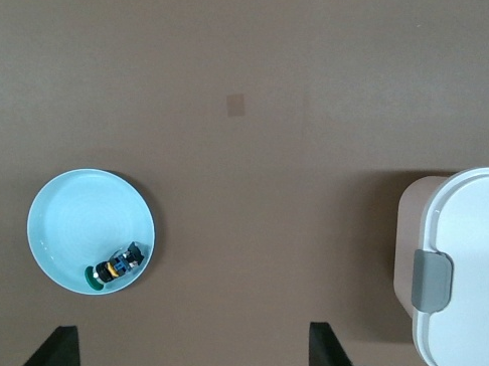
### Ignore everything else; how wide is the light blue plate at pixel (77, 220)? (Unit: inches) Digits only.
7.3

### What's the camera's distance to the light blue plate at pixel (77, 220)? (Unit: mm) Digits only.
571

